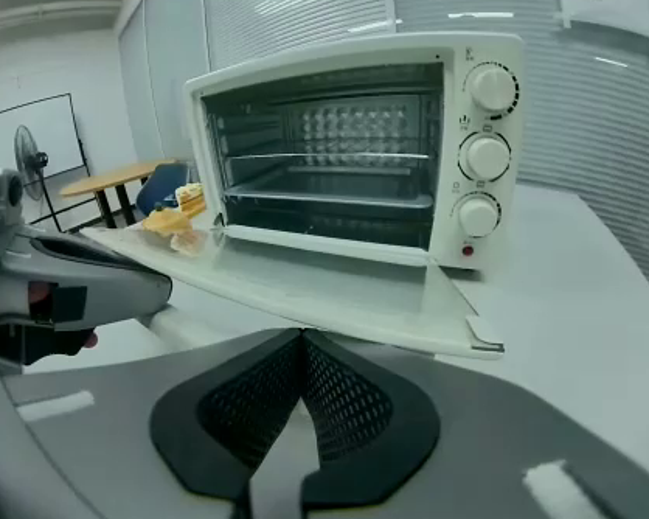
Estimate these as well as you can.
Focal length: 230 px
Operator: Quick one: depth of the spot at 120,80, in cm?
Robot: About 170.1cm from the camera.
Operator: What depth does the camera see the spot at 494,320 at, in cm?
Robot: Its depth is about 22.2cm.
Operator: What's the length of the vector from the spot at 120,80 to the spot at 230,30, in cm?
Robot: It's about 244.5cm.
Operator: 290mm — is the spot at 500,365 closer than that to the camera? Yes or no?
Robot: Yes.
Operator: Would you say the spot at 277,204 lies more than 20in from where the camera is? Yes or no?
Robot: No.
